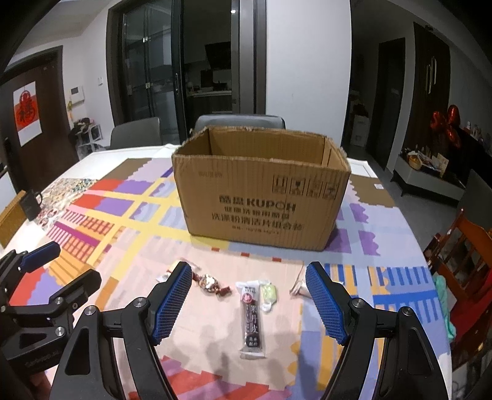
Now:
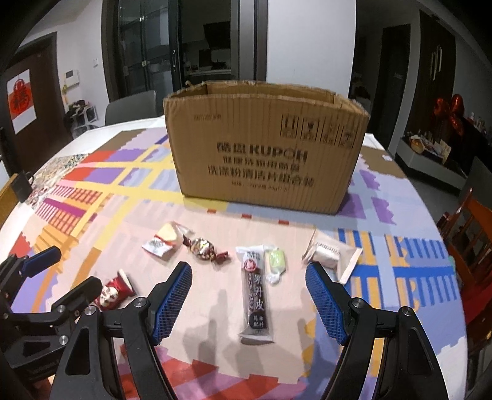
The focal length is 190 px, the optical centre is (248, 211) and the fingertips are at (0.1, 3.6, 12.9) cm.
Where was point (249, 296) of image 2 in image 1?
[246, 322]
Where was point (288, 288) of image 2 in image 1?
[278, 316]
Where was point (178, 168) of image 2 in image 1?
[185, 212]
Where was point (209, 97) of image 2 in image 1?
[212, 158]
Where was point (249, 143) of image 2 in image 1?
[246, 197]
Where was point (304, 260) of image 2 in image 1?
[292, 293]
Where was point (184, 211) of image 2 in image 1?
[191, 249]
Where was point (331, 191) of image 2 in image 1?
[317, 233]
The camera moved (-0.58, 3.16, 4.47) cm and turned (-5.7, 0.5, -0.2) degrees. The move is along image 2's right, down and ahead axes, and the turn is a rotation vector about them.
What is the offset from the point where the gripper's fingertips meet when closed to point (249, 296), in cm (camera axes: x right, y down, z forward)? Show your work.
In image 1: (246, 322)
Lens distortion: too large to triangulate
Depth ~ 16.3 cm
Right of the camera ~ 0.1 cm
Down from the camera ~ 7.8 cm
Offset = (right, down, depth) - fingertips = (0.1, 7.8, 16.3) - (0.1, 3.6, 12.9) = (0.0, 4.2, 3.4) cm
Between the fingers? no
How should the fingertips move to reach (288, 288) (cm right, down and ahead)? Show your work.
In image 1: (278, 316)
Lens distortion: noticeable, but triangulation still works here
Corrected for the turn = (278, 316) rotated by (5.7, -0.5, 0.2) degrees = (275, 293)
Shift in x = 275 - 288 = -13 px
Pixels from centre = 275 - 248 = 27 px
Depth = (focal length * move right - pixels from centre * move ahead) / shift = (190 * (-0.58) - 27 * 4.47) / (-13) = (-110.2 - 120.69) / (-13) = -230.89 / (-13) = 17.8 cm
Right of the camera ~ 4.0 cm
Down from the camera ~ 7.7 cm
Offset = (right, down, depth) - fingertips = (4.0, 7.7, 17.8) - (0.1, 3.6, 12.9) = (3.9, 4.1, 4.9) cm
Between the fingers? no
